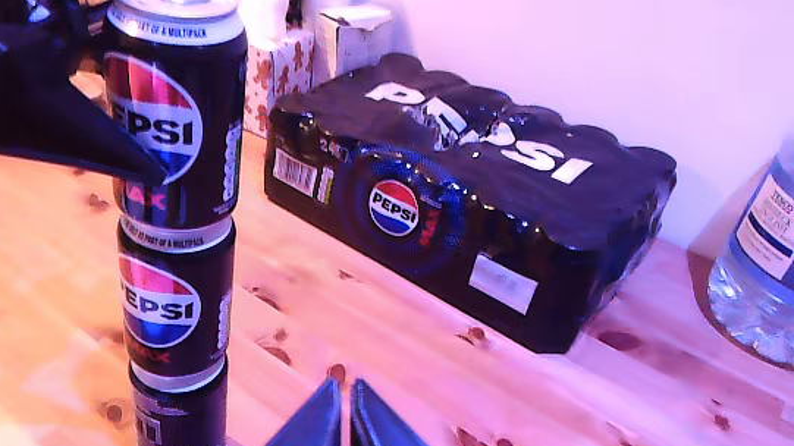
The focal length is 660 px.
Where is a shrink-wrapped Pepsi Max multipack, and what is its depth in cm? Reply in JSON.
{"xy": [518, 213], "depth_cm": 59.3}
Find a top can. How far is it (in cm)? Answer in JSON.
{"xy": [159, 6], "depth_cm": 28.6}
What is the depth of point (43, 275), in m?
0.646
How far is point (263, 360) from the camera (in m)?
0.588
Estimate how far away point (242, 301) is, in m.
0.644
